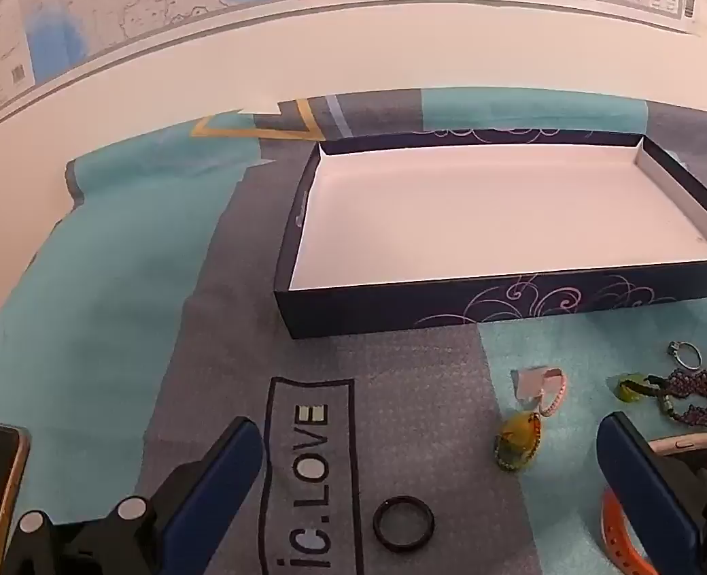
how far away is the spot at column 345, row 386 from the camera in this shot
18.9 centimetres
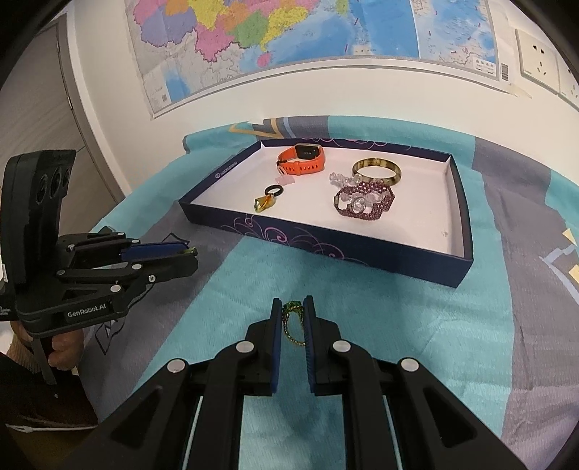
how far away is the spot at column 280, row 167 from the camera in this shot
27.9 centimetres
